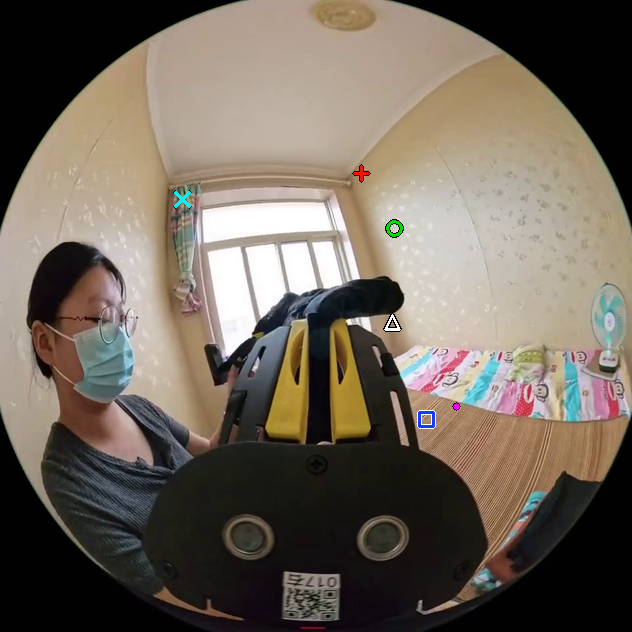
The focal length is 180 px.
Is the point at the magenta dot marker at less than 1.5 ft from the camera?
No
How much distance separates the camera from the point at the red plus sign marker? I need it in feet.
6.8
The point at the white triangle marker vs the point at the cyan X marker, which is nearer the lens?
point at the cyan X marker
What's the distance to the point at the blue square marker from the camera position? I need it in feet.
2.8
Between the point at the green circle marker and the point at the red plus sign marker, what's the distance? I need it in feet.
3.4
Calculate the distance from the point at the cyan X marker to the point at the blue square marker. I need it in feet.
9.0
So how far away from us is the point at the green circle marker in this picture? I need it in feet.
6.4
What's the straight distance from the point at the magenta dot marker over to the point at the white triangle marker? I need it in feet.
5.3
